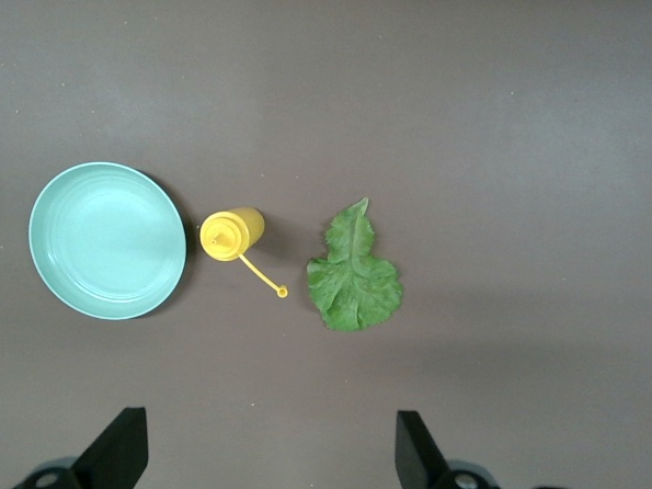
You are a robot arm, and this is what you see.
[request] If a pointer moved straight across the picture from left to right, would it pass the yellow squeeze bottle @ 229,232 before the green lettuce leaf?
[reply] yes
[request] If a robot correctly reported which side of the yellow squeeze bottle @ 229,232 the green lettuce leaf is on, what did it report, left or right?
[reply] right
